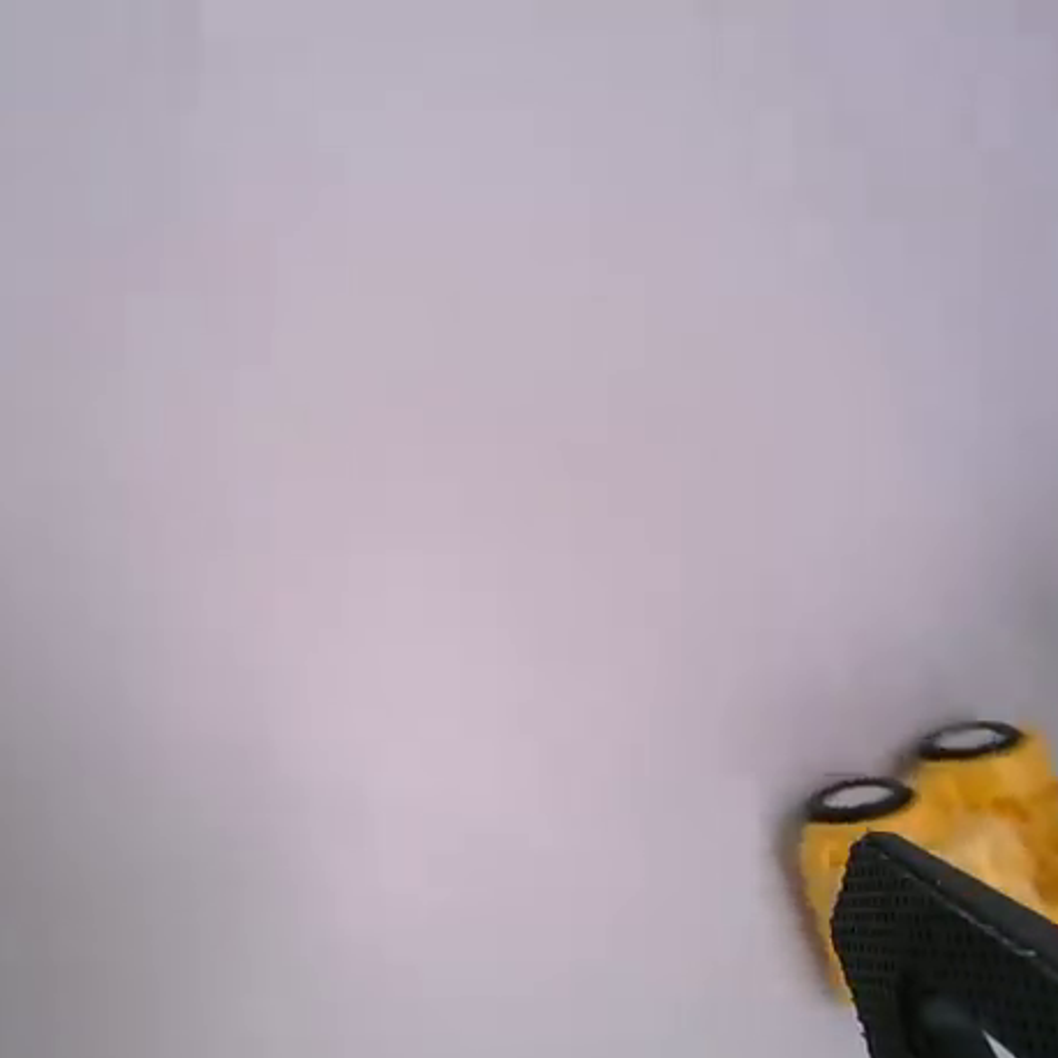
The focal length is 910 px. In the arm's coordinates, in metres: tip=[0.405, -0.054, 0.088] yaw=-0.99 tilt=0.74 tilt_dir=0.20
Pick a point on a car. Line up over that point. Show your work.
Car: at (973, 809)
Spot straight below the gripper: (243, 821)
Gap right in the image ≈ 0.203 m
Gap up in the image ≈ -0.002 m
Image right, in the arm's axes = (cos(yaw), sin(yaw)) = (cos(-0.99), sin(-0.99)) = (0.549, -0.836)
Image up, in the arm's axes = (-sin(yaw), cos(yaw)) = (0.836, 0.549)
Move = gap right × image right + gap up × image up = 0.203 × (0.549, -0.836) + (-0.002) × (0.836, 0.549) = (0.110, -0.171) m
Target = tip + move = (0.405, -0.054) + (0.110, -0.171) = (0.515, -0.225) m
Distance to move = √(0.110² + (-0.171)²) = 0.203 m
Lined up before moving (within 0.02 m)? 0.203 ≥ 0.02, so no
